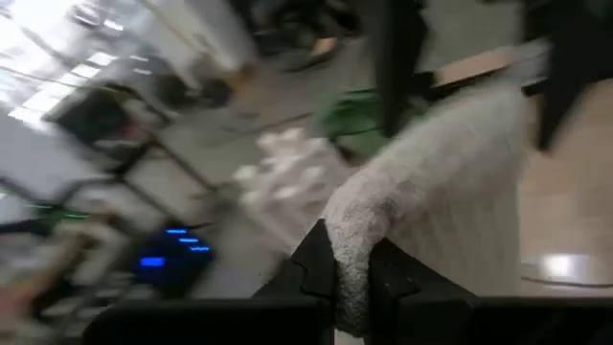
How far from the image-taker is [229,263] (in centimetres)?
228.5

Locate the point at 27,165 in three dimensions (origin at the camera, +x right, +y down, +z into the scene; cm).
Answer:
(-255.4, -9.2, 278.0)

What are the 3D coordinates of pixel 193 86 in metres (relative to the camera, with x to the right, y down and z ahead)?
(-1.622, -1.249, 4.354)

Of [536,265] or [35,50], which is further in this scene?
[35,50]

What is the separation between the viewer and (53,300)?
2003 millimetres

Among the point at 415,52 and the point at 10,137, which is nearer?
the point at 415,52

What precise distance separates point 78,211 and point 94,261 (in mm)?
467

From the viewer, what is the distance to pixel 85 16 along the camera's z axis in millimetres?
3582

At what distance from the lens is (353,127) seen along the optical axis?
52.9 centimetres

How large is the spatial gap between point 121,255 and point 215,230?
0.794 meters

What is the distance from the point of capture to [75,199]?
8.361 ft

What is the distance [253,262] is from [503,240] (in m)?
2.125

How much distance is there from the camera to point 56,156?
2.909 m

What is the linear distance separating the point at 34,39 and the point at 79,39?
39.2 centimetres

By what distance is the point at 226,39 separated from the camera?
448.3 cm

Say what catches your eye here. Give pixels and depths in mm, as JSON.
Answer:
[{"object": "hanging grey cloth", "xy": [431, 202], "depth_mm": 103}]

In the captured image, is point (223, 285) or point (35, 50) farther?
point (35, 50)

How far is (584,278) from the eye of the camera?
0.276 metres
